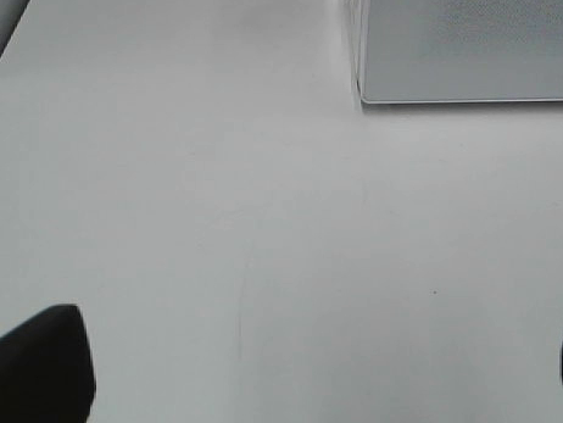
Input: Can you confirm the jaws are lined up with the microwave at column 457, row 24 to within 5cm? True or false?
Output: False.
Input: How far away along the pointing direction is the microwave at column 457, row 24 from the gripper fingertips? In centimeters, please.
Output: 39.1cm.
